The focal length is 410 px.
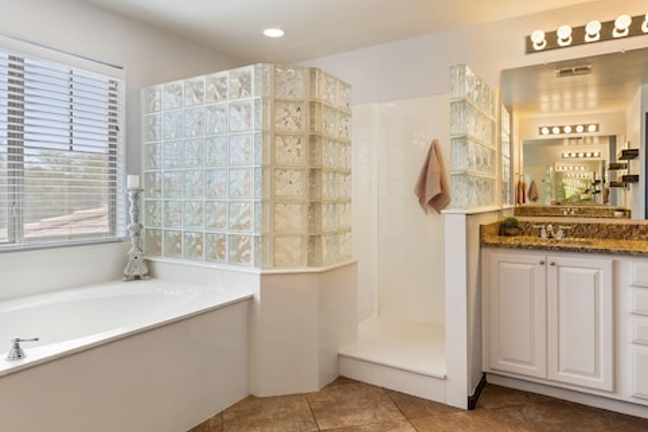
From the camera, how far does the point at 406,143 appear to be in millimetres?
3532

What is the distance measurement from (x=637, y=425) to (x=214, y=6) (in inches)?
137

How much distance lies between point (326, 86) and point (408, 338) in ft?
6.23

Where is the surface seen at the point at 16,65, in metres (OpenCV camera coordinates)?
(-1.78, -0.88, 2.40)

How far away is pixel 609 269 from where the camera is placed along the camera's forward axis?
7.26 ft

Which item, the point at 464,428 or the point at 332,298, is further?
the point at 332,298

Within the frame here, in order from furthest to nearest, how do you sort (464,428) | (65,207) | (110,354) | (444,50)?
1. (444,50)
2. (65,207)
3. (464,428)
4. (110,354)

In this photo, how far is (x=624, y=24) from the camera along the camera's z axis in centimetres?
256

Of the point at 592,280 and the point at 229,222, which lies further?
the point at 229,222

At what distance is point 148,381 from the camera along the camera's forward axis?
1.97 metres

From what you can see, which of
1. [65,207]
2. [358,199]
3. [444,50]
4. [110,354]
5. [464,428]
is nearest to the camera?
[110,354]

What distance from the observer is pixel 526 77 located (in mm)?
2867

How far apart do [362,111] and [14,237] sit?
271cm

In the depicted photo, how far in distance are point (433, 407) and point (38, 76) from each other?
3041mm

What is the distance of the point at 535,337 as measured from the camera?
2411mm

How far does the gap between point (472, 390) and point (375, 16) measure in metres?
2.52

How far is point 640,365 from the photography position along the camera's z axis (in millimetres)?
2147

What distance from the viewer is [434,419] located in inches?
87.8

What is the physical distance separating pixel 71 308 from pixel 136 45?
1.88 meters

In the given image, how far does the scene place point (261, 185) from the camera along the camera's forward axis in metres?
2.52

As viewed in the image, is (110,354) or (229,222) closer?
(110,354)

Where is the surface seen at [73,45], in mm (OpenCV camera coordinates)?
(-1611, -1101, 2647)

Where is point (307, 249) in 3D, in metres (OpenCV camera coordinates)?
(-0.10, 0.21, 2.60)
